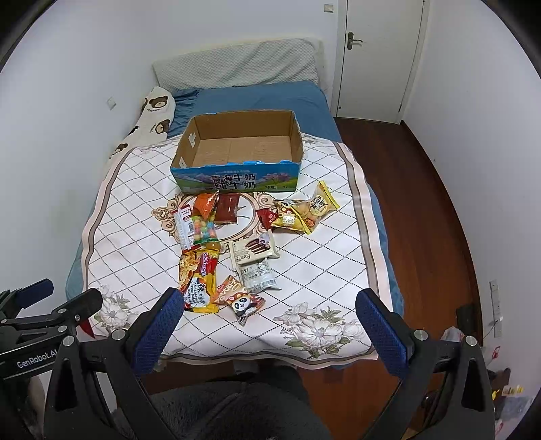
Input: How much extra depth does the grey headboard cushion @ <237, 64> have over the empty open cardboard box @ <237, 149>?
Output: 31.2 inches
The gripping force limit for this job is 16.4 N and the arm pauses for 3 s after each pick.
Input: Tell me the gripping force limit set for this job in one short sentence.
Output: The gripping force limit is 16.4 N.
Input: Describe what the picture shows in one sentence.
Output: Two black grippers frame a view of a small bedroom, where an open, empty cardboard box and several colourful packets sit on a bed with a patterned quilt.
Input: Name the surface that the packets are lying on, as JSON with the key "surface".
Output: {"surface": "bed"}
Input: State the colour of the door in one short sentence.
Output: The door is white.
